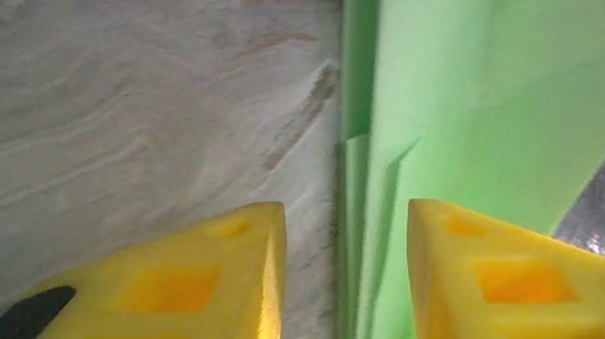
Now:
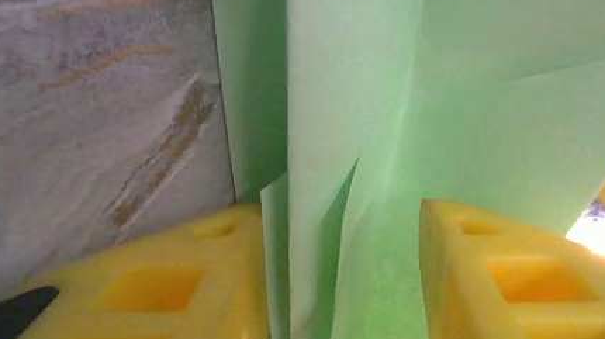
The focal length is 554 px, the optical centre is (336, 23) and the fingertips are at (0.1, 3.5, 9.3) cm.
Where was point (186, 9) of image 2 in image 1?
[326, 8]
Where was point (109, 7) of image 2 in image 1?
[282, 0]
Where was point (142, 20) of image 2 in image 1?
[300, 13]
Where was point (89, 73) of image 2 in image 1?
[265, 48]
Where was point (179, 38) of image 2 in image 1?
[320, 30]
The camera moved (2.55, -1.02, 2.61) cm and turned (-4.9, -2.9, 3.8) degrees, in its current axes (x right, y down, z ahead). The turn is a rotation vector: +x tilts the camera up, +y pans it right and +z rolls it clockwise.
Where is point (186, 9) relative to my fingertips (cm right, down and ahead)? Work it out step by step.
Match in image 1: (326, 8)
Lens distortion: small
Without the rotation = (326, 8) rotated by (4.9, 2.9, -3.8) degrees = (352, -40)
Parallax in x = 352 - 186 = 166 px
Pixels from centre = 352 - 336 = 16 px
Depth = (focal length · move right - pixels from centre · move ahead) / parallax = (554 · 2.55 - 16 · 2.61) / 166 = (1412.7 - 41.76) / 166 = 1370.94 / 166 = 8.3 cm
Right of the camera = (x - centre x) · depth / focal length = (186 - 336) · 8.3 / 554 = -2.2 cm
Down from the camera = (y - centre y) · depth / focal length = (9 - 23) · 8.3 / 554 = -0.2 cm
Offset = (right, down, depth) - fingertips = (-2.2, -0.2, 8.3) - (0.1, 3.5, 9.3) = (-2.3, -3.7, -1.0) cm
Would closing now pinch that exact spot? no
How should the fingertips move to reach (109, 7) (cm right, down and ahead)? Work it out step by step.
Match in image 1: (282, 0)
Lens distortion: small
Without the rotation = (282, 0) rotated by (4.9, 2.9, -3.8) degrees = (307, -45)
Parallax in x = 307 - 109 = 198 px
Pixels from centre = 307 - 336 = -29 px
Depth = (focal length · move right - pixels from centre · move ahead) / parallax = (554 · 2.55 - (-29) · 2.61) / 198 = (1412.7 - (-75.69)) / 198 = 1488.39 / 198 = 7.5 cm
Right of the camera = (x - centre x) · depth / focal length = (109 - 336) · 7.5 / 554 = -3.1 cm
Down from the camera = (y - centre y) · depth / focal length = (7 - 23) · 7.5 / 554 = -0.2 cm
Offset = (right, down, depth) - fingertips = (-3.1, -0.2, 7.5) - (0.1, 3.5, 9.3) = (-3.2, -3.7, -1.8) cm
Would closing now pinch that exact spot? no
